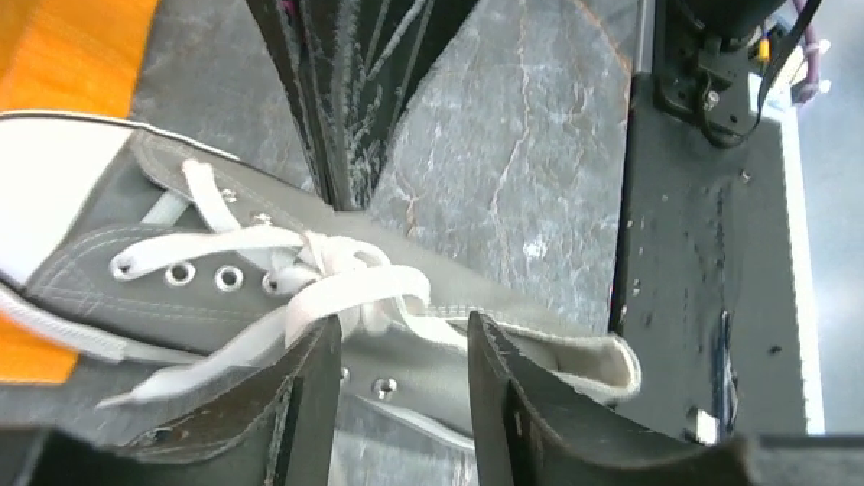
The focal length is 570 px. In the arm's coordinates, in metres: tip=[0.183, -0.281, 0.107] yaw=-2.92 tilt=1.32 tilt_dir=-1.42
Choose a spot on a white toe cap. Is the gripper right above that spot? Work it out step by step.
White toe cap: at (18, 172)
Where the gripper would land: (369, 371)
Offset right in the image: about -0.121 m
Offset up in the image: about 0.059 m
Image right, in the arm's axes = (cos(yaw), sin(yaw)) = (cos(-2.92), sin(-2.92)) = (-0.976, -0.220)
Image up, in the arm's axes = (-sin(yaw), cos(yaw)) = (0.220, -0.976)
Move = offset right * image right + offset up * image up = -0.121 * (-0.976, -0.220) + 0.059 * (0.220, -0.976) = (0.131, -0.031) m
New position = tip + move = (0.183, -0.281) + (0.131, -0.031) = (0.314, -0.312) m
Distance to move = sqrt(0.131^2 + (-0.031)^2) = 0.135 m
Lined up (within 0.02 m)? 0.135 >= 0.02, so no
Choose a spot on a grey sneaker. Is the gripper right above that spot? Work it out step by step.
Grey sneaker: at (120, 237)
Where the gripper would land: (369, 371)
Offset right in the image: about -0.085 m
Offset up in the image: about 0.039 m
Image right, in the arm's axes = (cos(yaw), sin(yaw)) = (cos(-2.92), sin(-2.92)) = (-0.976, -0.220)
Image up, in the arm's axes = (-sin(yaw), cos(yaw)) = (0.220, -0.976)
Move = offset right * image right + offset up * image up = -0.085 * (-0.976, -0.220) + 0.039 * (0.220, -0.976) = (0.092, -0.019) m
New position = tip + move = (0.183, -0.281) + (0.092, -0.019) = (0.275, -0.300) m
Distance to move = sqrt(0.092^2 + (-0.019)^2) = 0.094 m
Lined up (within 0.02 m)? 0.094 >= 0.02, so no
